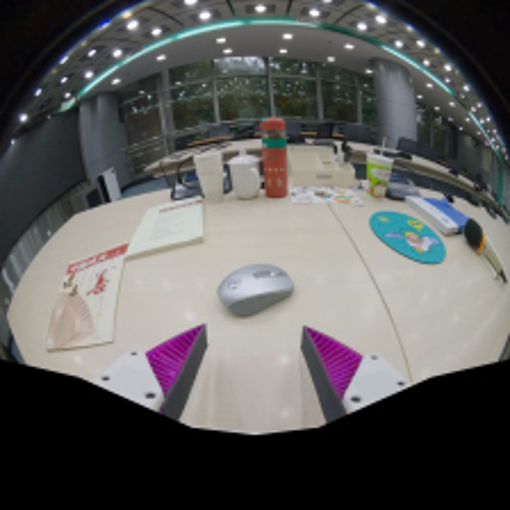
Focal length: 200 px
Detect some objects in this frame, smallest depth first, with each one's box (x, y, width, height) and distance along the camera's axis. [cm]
silver computer mouse: [219, 264, 75, 52], 23.7 cm
teal round mouse pad: [369, 212, 77, 52], 34.5 cm
red bottle: [260, 118, 27, 80], 42.9 cm
green and white cup: [367, 153, 27, 45], 44.4 cm
white notebook: [125, 198, 78, 59], 44.8 cm
white paper cup: [194, 153, 29, 50], 47.6 cm
white mug: [228, 150, 34, 48], 47.7 cm
sticker sheet: [289, 187, 75, 20], 54.8 cm
beige box: [287, 146, 68, 41], 60.8 cm

